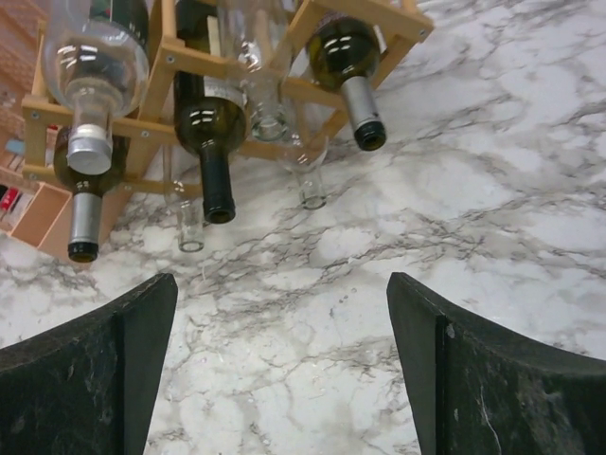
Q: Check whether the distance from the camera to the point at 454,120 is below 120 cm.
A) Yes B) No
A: A
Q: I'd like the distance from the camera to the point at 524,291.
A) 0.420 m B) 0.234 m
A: A
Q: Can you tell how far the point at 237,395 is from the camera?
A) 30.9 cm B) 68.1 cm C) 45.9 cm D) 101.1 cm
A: C
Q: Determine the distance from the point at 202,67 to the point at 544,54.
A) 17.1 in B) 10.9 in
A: A
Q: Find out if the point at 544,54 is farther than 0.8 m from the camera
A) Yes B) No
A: B
